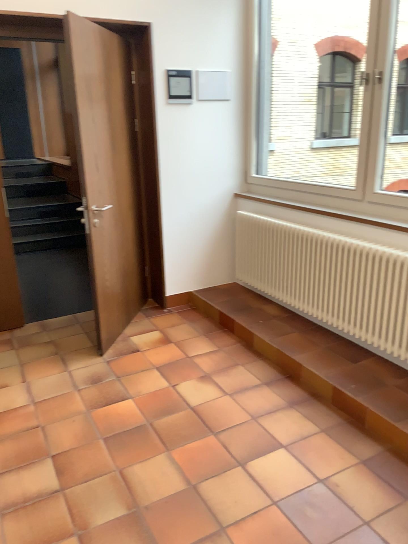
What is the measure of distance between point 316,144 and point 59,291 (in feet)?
9.13

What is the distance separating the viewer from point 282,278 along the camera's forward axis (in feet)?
10.9

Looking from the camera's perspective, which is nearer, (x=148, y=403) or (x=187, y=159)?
(x=148, y=403)

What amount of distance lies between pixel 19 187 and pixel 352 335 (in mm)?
2678

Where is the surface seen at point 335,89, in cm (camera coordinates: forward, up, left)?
(432, 170, -127)

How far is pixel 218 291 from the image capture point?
3934mm

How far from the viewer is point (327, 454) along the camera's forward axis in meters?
2.12

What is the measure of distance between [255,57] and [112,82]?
126 centimetres

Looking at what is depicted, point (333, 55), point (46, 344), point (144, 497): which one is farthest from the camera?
point (333, 55)

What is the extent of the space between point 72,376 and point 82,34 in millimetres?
2095

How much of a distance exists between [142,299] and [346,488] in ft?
7.89

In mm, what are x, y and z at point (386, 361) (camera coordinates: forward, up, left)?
(2660, -563, -1086)

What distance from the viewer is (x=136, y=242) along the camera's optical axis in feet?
12.6

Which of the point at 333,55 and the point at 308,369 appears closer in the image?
the point at 308,369

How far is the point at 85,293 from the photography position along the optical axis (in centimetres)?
406

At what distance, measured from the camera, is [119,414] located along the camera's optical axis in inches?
96.3

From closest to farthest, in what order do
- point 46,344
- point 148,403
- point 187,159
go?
point 148,403, point 46,344, point 187,159

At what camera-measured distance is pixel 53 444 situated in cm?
222

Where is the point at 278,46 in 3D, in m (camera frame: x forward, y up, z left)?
(3.78, 1.84, -0.63)

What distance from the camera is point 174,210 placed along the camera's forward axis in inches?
145

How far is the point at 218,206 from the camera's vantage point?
3.90m

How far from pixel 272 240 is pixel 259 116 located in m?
1.17

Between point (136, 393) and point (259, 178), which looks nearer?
point (136, 393)
